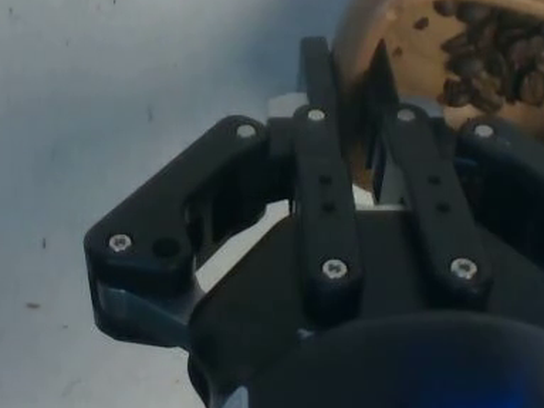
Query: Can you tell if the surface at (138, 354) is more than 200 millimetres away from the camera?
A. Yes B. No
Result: A
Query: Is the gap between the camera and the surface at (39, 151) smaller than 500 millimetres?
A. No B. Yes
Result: B
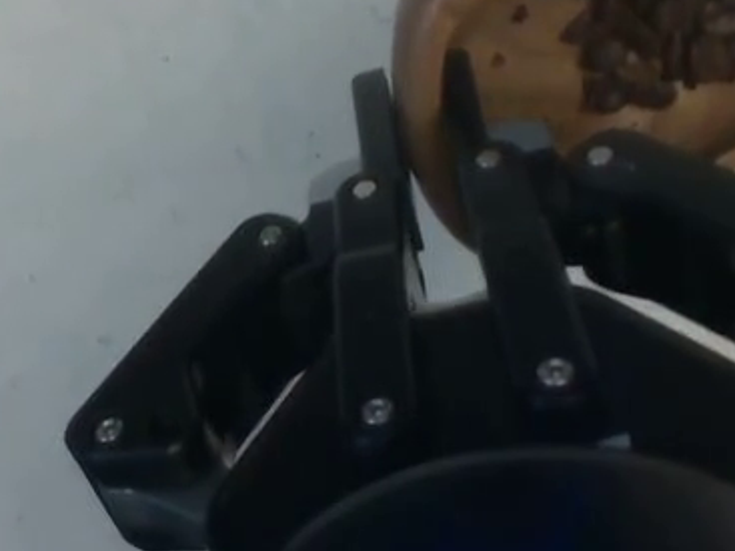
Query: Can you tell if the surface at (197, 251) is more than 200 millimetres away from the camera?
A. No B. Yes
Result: B
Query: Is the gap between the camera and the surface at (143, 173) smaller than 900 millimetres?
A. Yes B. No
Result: A
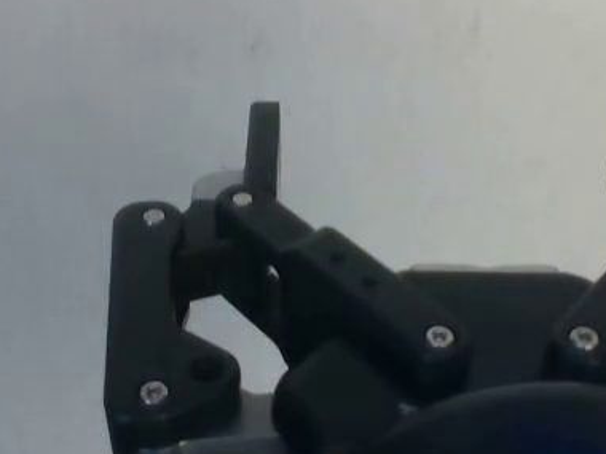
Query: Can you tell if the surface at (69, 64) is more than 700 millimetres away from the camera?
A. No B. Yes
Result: A
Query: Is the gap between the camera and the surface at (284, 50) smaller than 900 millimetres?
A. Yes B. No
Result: A
